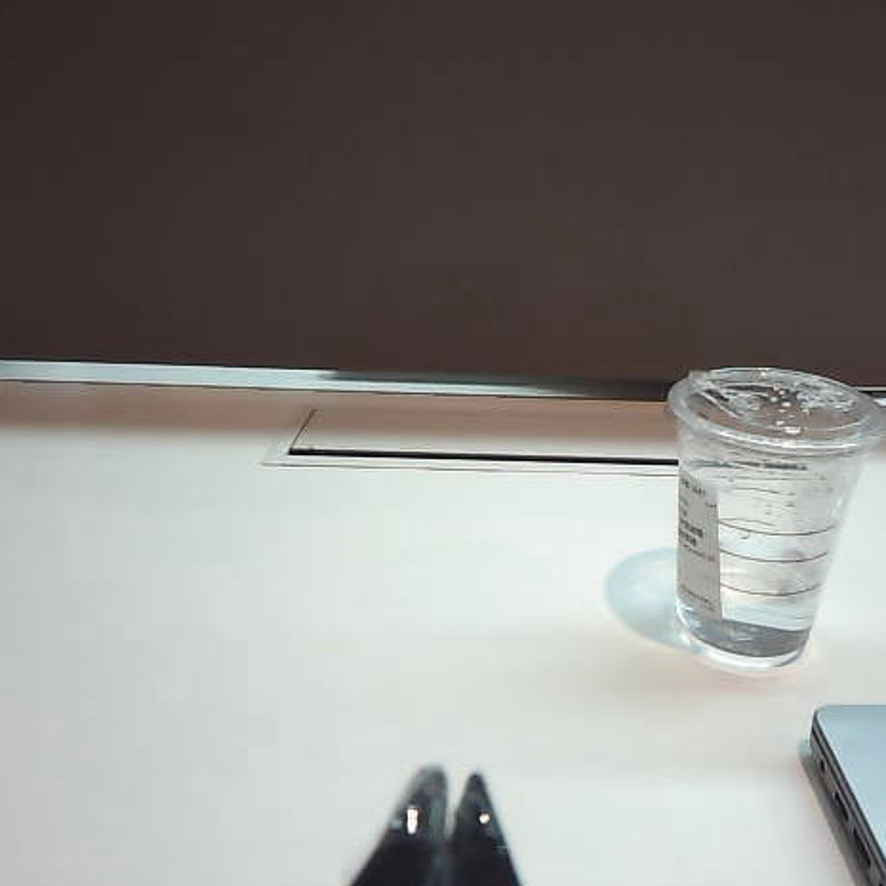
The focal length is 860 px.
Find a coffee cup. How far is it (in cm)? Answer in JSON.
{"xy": [765, 521], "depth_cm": 37.6}
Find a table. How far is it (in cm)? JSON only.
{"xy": [201, 631], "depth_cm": 42.7}
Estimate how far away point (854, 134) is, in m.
0.649
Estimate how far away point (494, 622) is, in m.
0.444
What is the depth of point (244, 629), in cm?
43.0
